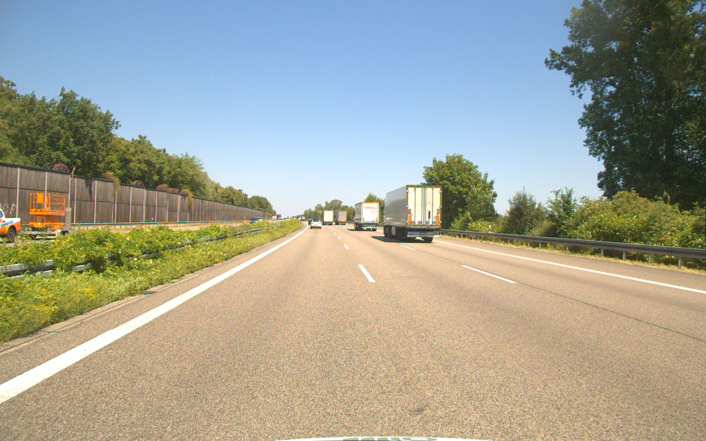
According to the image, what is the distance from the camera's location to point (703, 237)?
72.7ft

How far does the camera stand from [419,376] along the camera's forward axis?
19.2 feet

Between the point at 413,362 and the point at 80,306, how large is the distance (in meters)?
5.97

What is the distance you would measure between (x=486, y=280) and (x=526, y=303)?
4463 mm

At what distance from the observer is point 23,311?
790cm

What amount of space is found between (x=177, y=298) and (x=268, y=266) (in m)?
7.95

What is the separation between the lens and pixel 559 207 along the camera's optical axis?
38407 millimetres

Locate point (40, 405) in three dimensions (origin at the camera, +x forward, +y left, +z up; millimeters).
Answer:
(4802, 2573, -1455)

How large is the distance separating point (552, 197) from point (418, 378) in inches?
1406

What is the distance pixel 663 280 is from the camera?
15.8 meters

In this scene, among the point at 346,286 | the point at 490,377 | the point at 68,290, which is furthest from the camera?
the point at 346,286

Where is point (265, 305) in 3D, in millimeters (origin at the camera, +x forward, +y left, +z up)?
(10607, 1665, -1504)

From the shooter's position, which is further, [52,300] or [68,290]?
[68,290]

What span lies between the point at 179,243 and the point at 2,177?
3539 centimetres

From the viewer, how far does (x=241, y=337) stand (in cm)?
775

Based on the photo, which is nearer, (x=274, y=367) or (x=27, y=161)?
(x=274, y=367)

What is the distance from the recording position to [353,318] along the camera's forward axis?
923 cm

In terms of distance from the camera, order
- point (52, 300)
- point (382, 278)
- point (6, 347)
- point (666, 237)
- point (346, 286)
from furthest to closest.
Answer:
point (666, 237) → point (382, 278) → point (346, 286) → point (52, 300) → point (6, 347)

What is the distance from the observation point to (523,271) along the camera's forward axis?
18.2 meters

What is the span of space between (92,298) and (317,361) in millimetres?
5273

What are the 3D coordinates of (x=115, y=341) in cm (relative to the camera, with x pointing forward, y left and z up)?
(736, 302, -148)

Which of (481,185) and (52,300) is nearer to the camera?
(52,300)

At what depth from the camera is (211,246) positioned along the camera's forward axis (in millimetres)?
23273
